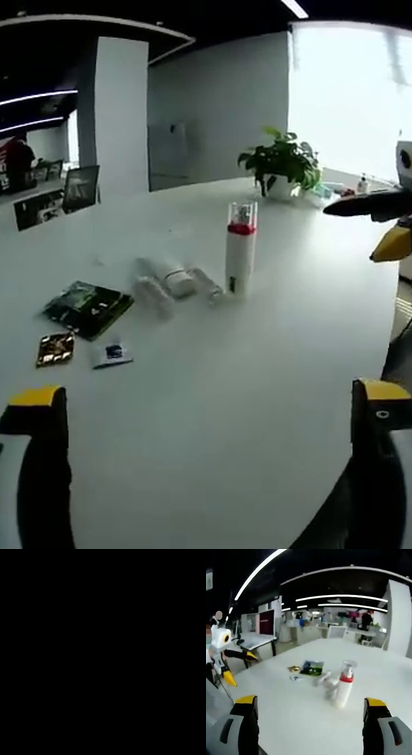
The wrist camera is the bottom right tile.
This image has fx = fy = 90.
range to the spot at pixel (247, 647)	0.54m
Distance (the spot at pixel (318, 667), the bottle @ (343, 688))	0.30m
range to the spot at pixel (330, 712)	0.24m
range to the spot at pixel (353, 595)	3.53m
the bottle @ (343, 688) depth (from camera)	0.23m
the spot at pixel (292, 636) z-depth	3.81m
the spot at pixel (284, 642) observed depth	3.77m
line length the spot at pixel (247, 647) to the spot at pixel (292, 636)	3.34m
